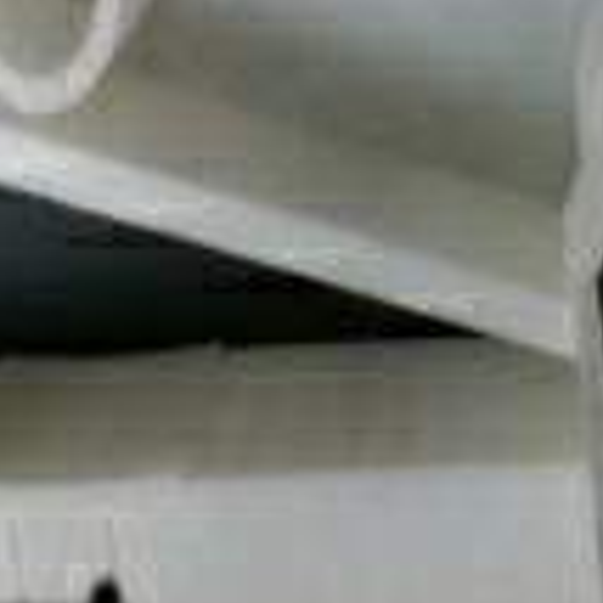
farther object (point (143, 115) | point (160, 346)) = point (160, 346)
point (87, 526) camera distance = 7.4 inches
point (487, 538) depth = 6.9 inches
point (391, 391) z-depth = 7.3 inches
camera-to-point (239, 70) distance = 7.3 inches
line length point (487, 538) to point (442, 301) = 1.2 inches
